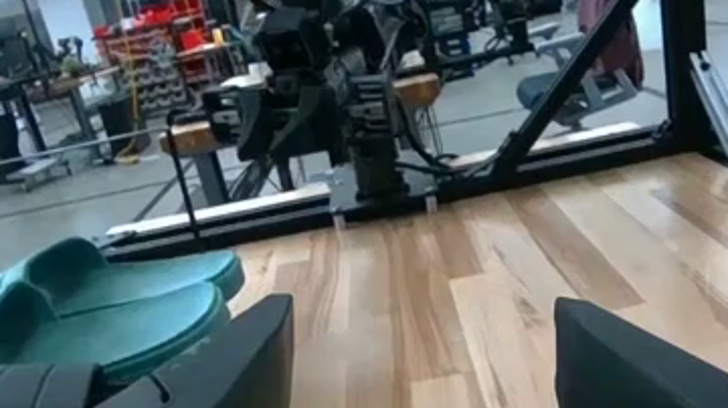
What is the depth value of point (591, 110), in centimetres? 304.4 cm
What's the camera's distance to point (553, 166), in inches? 30.6 in
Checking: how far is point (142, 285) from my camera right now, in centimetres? 52.6 cm
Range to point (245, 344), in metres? 0.085 m
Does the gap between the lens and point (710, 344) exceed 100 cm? No
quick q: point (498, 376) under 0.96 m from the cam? Yes
